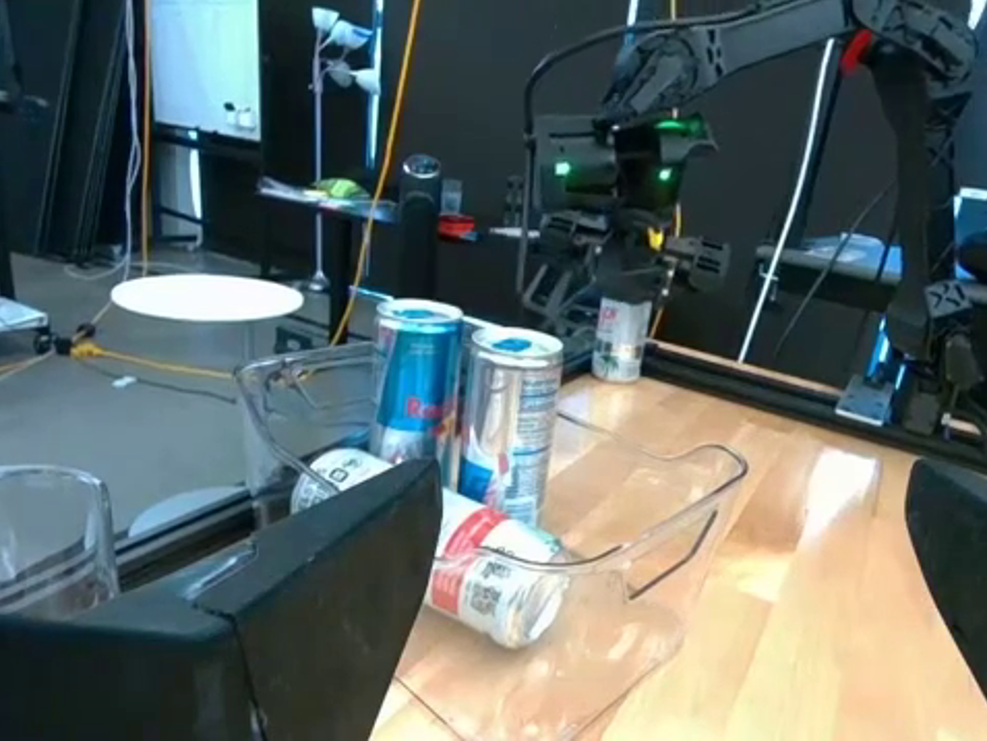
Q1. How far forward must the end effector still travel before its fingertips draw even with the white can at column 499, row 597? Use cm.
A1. It's 15.8 cm.

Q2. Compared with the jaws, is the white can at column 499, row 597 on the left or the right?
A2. left

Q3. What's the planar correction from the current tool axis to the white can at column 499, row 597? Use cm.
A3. Go 5.5 cm left and 14.5 cm down.

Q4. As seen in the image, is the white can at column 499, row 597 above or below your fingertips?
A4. In the image, the white can at column 499, row 597 is below the fingertips.

